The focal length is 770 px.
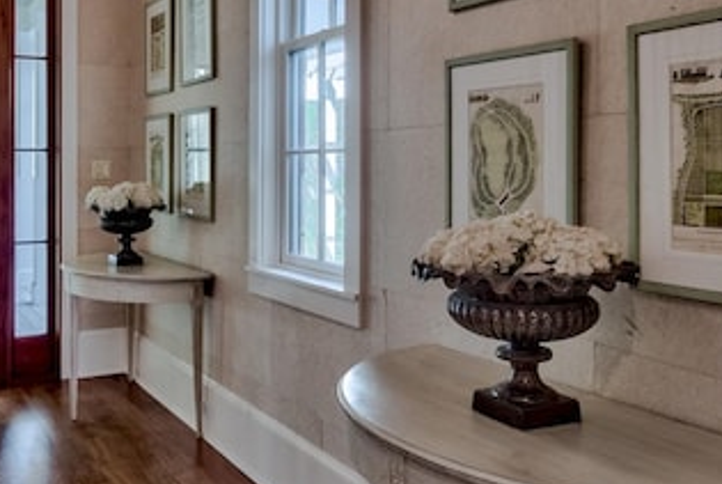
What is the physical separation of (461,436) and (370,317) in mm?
1024

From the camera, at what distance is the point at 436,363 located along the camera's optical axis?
6.53 feet

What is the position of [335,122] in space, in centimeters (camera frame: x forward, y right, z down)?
(280, -10, -44)

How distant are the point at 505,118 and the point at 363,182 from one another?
2.08ft

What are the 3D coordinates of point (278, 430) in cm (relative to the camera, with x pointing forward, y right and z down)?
(303, -33, 71)

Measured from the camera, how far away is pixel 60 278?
14.2ft

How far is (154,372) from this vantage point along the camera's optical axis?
4137 millimetres

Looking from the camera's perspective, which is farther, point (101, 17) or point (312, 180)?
point (101, 17)

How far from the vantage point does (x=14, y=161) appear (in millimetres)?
4108

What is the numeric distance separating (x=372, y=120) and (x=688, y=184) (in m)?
1.08

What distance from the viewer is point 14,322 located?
13.9ft

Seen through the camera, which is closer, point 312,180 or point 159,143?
point 312,180

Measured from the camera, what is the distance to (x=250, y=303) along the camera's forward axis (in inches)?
127

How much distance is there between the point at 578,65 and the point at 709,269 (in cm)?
52

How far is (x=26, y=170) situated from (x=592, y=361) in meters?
3.41

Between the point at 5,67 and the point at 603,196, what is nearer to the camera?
the point at 603,196

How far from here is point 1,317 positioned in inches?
164

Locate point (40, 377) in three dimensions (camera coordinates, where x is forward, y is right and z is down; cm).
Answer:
(434, -185, 78)

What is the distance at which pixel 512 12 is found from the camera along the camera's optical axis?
6.41ft

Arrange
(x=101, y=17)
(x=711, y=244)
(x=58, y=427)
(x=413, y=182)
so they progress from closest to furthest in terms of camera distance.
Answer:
(x=711, y=244) → (x=413, y=182) → (x=58, y=427) → (x=101, y=17)

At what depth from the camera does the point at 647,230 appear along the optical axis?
168cm

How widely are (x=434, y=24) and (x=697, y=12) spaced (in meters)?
0.80

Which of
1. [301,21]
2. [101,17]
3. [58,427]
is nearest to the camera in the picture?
[301,21]
